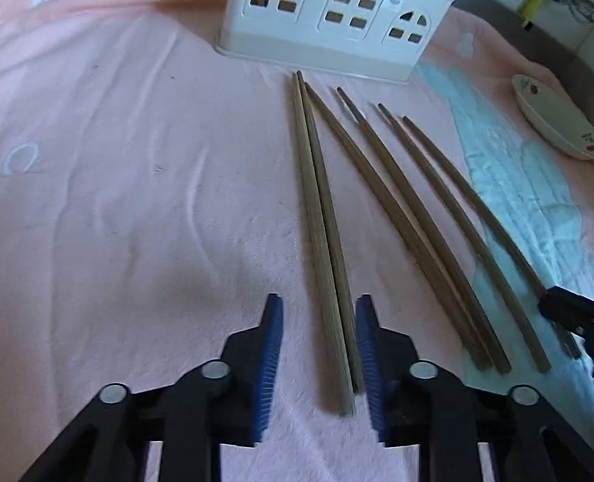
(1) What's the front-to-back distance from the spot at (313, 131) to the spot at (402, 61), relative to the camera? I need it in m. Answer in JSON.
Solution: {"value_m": 0.063}
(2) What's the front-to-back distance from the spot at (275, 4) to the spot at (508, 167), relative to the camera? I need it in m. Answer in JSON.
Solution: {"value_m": 0.061}
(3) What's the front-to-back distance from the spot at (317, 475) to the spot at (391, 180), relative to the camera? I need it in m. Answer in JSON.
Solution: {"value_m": 0.103}
